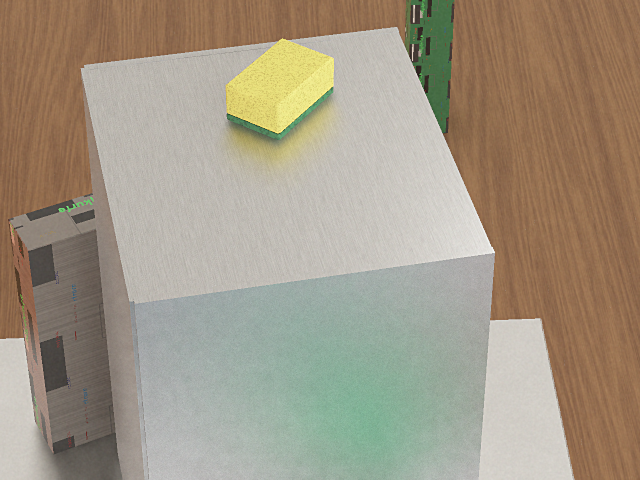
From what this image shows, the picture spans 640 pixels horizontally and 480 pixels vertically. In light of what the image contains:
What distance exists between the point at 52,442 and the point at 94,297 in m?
0.19

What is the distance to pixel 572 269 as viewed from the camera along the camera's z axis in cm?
360.1

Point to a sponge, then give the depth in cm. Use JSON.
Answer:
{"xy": [280, 89], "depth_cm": 167.5}

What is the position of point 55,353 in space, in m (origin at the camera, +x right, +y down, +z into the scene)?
(-0.266, 0.114, 1.993)

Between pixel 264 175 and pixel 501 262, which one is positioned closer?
pixel 264 175

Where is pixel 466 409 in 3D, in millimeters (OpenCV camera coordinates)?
(124, 143, 1676)

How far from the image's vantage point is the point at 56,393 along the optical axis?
6.647 ft

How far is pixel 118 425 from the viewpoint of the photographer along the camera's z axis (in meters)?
1.98

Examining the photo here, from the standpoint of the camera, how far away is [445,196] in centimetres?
162.4

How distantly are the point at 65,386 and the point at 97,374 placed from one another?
3.5 centimetres

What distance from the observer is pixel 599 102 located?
3.99m

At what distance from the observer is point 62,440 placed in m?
2.07

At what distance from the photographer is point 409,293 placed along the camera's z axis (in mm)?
1577

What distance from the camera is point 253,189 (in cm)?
163.1

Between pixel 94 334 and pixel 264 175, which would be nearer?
pixel 264 175

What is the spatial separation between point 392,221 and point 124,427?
1.338 feet

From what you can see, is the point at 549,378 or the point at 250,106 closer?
the point at 250,106

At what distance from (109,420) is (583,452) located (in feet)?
4.41
